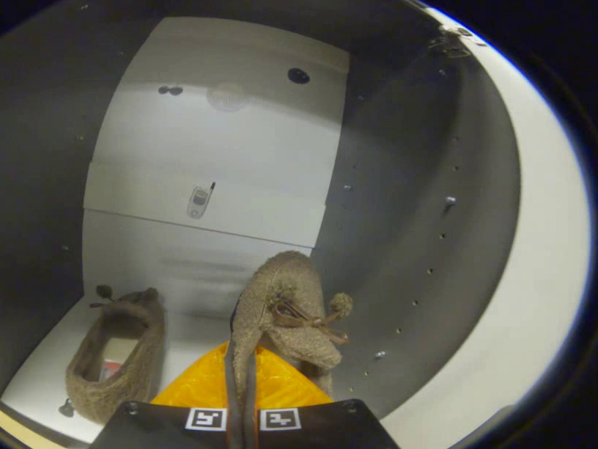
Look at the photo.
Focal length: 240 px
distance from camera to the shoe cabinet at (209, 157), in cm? 30.2
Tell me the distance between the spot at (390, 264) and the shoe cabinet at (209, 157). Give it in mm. 269
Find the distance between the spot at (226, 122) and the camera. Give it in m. 0.304
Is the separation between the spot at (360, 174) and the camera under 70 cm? Yes.
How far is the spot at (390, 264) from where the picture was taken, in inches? 8.7
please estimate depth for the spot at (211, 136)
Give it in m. 0.299
